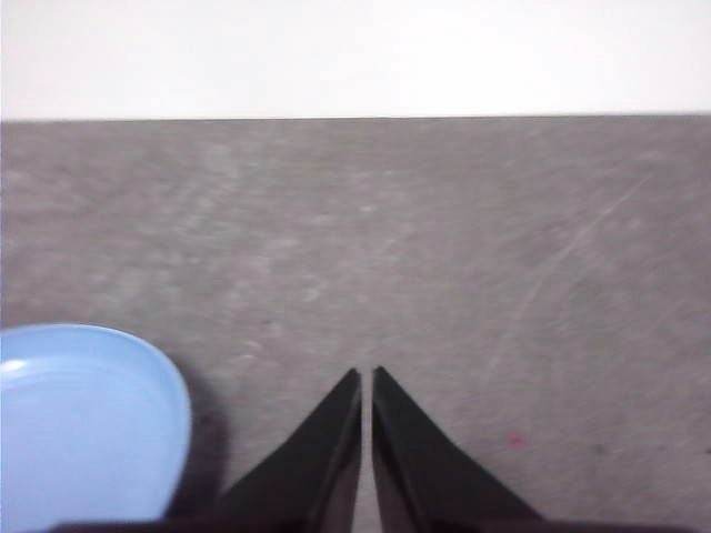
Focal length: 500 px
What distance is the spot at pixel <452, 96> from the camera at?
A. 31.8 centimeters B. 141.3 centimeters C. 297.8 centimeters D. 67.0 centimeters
D
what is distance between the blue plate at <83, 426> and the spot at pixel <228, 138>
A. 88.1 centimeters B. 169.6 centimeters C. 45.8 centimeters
C
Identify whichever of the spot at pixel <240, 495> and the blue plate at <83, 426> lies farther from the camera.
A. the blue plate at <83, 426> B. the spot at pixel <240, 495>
A
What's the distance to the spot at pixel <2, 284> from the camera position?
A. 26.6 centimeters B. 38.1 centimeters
B
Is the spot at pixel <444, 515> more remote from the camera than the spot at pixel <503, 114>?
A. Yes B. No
B
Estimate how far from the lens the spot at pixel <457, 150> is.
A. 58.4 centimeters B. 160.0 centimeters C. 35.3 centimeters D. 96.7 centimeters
A
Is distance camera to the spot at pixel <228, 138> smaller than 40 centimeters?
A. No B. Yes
A
